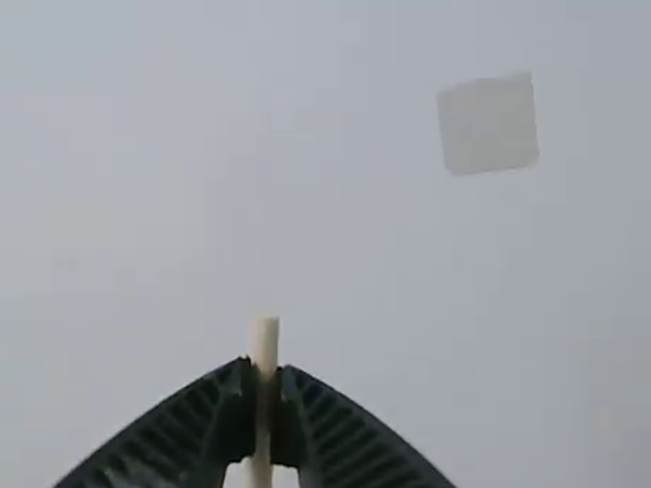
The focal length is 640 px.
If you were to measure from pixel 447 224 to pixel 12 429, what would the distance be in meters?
0.399

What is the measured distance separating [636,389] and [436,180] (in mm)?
190

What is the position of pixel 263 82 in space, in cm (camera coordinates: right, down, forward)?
(-4.1, -10.7, 42.5)

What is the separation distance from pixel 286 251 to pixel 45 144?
0.634ft

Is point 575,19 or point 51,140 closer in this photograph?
point 575,19

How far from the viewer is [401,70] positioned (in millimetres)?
410

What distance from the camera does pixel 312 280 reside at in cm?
45.9

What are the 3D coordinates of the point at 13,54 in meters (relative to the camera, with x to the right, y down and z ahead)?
(-0.222, -0.135, 0.446)

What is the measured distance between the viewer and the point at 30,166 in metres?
0.467

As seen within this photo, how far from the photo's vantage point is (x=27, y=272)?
0.492 metres

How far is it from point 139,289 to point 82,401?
115 millimetres

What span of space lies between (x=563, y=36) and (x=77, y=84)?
0.321 m

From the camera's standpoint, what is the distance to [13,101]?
45.5 centimetres

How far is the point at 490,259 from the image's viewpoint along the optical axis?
0.434 metres

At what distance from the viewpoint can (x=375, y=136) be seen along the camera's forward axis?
424 millimetres

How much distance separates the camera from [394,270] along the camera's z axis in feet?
1.467

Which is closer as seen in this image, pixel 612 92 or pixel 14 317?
pixel 612 92

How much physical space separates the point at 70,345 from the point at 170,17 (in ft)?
0.868

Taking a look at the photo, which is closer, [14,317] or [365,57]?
[365,57]

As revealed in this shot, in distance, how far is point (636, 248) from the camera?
0.415 m

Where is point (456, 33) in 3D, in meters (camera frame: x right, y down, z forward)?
(0.080, -0.129, 0.400)
